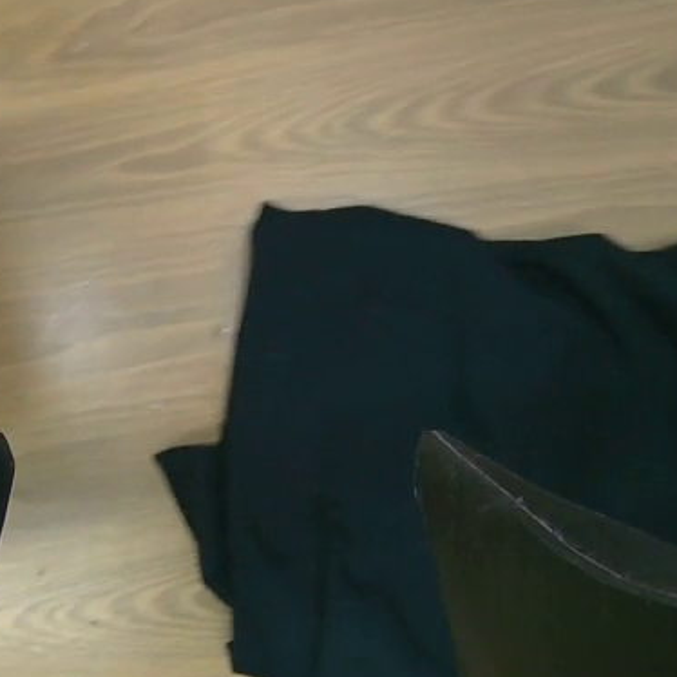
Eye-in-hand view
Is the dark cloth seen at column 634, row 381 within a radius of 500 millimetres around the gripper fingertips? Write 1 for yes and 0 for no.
1
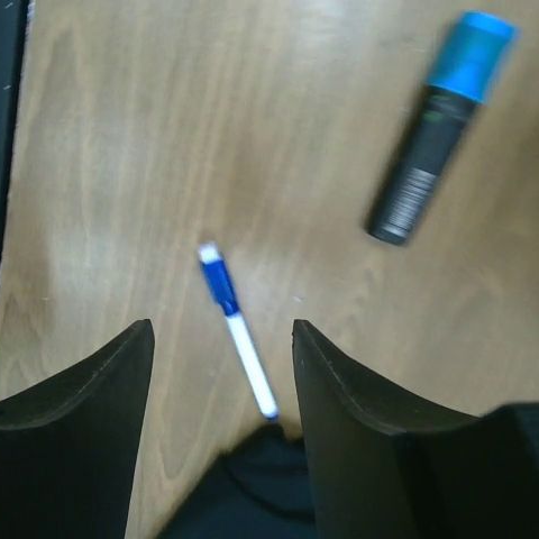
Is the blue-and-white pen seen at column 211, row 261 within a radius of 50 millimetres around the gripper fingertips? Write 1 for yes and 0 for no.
0
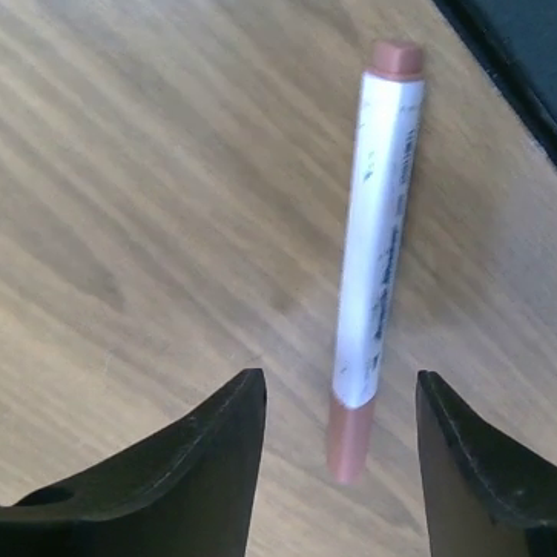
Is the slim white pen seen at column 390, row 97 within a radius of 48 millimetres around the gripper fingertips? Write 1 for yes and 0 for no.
0
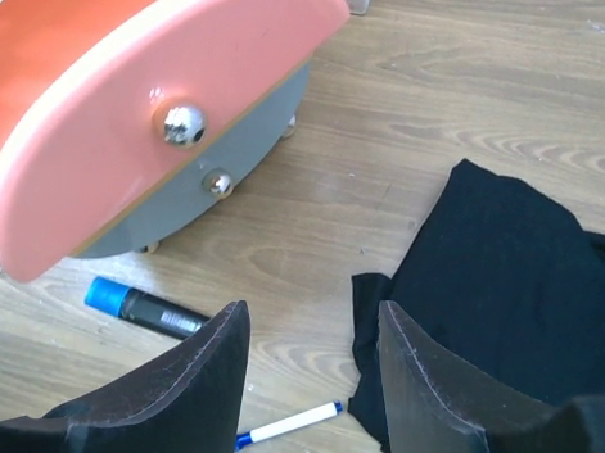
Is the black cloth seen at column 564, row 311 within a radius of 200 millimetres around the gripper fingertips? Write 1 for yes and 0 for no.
0
